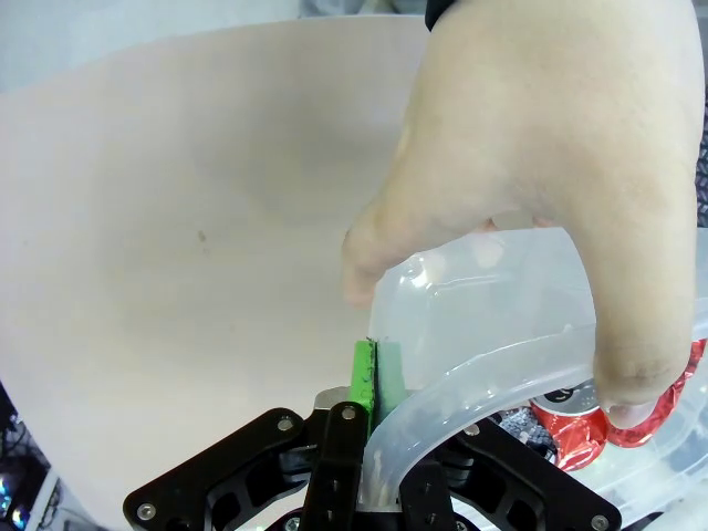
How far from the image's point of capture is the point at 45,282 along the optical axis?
311 millimetres

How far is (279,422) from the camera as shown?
0.333 ft

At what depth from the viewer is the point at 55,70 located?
9.67 inches

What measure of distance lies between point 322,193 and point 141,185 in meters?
0.155

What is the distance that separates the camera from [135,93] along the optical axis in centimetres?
27.0

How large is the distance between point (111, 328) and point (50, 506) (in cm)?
175.8

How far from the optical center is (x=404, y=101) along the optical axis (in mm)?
309

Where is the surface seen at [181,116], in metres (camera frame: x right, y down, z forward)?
(-0.138, -0.124, 0.285)

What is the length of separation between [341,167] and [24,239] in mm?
312

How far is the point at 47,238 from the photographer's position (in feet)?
0.973

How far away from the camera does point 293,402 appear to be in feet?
1.317

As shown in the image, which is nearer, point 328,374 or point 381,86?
point 381,86

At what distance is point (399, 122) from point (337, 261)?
13.1cm

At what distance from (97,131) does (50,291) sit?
16.6 centimetres

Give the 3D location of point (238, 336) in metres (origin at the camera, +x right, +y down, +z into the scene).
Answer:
(-0.109, 0.061, 0.363)

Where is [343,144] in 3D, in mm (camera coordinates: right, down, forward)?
(-9, -103, 315)

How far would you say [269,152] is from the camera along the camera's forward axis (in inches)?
12.10

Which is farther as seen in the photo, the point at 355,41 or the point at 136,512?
the point at 355,41

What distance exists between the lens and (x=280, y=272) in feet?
1.137

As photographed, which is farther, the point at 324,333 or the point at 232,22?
the point at 324,333

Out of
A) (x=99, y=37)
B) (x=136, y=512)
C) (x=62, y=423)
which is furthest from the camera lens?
(x=62, y=423)

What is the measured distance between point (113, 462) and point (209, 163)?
1.292 ft

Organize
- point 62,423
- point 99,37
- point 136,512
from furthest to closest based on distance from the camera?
point 62,423
point 99,37
point 136,512
